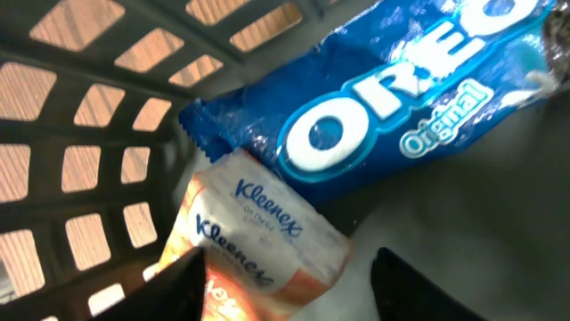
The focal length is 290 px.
| point <240, 180> distance from viewpoint (m) | 0.09 |
| distance from camera to point <71, 102> (m) | 0.10 |
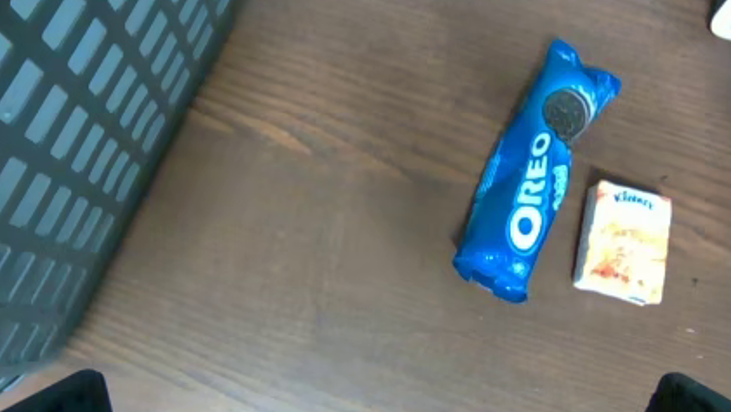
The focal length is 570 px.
| point <252, 318> distance from viewpoint (m) | 0.39 |
| distance from camera to point <526, 308> (m) | 0.39 |
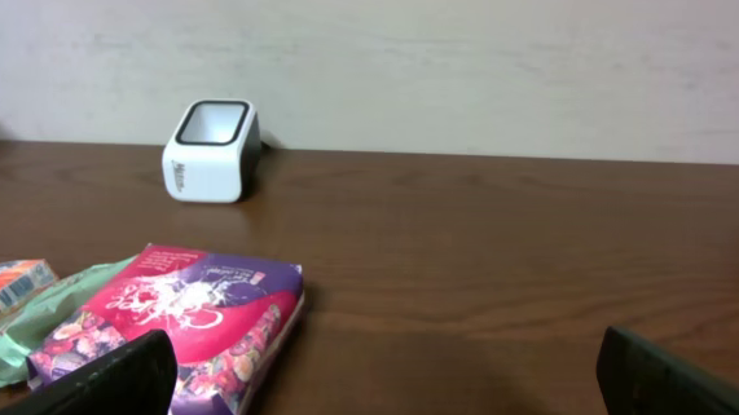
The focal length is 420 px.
| point <598, 17> distance from viewpoint (m) | 0.50 |
| distance from camera to point <74, 78> (m) | 0.59 |
